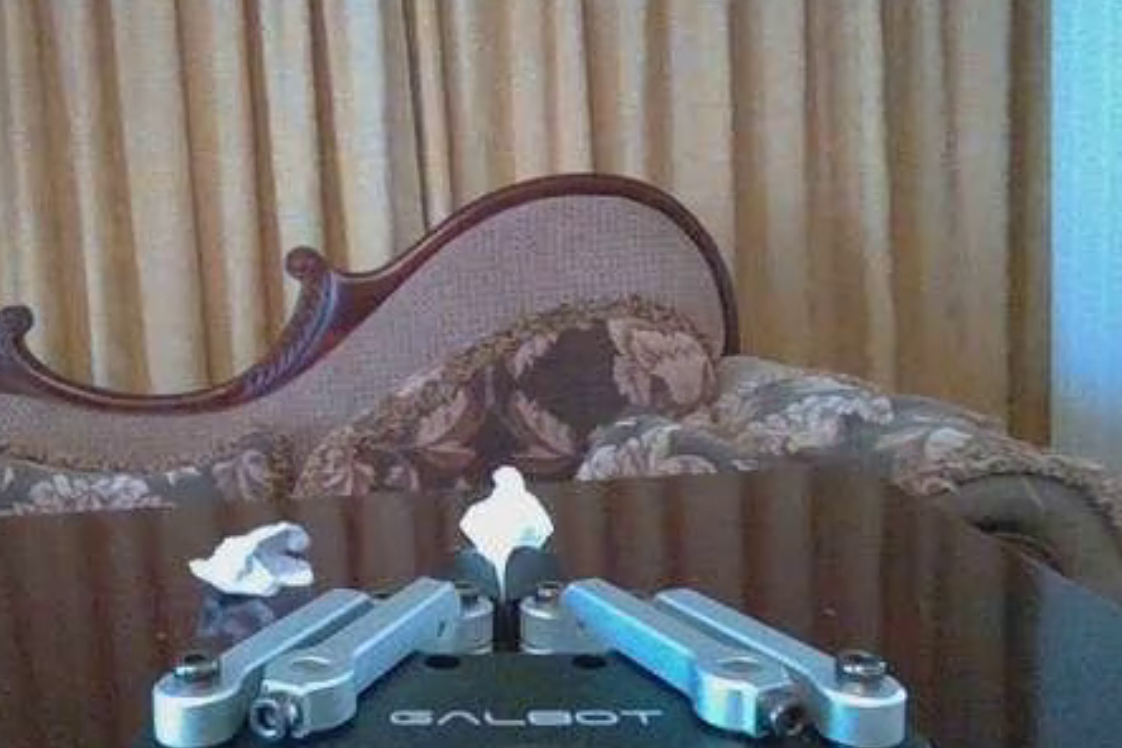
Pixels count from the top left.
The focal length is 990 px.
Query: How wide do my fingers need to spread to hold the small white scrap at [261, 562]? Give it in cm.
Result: Close to 3.3 cm.
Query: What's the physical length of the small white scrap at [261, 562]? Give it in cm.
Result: Roughly 6.0 cm.
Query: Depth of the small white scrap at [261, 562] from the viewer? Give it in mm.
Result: Its depth is about 517 mm.
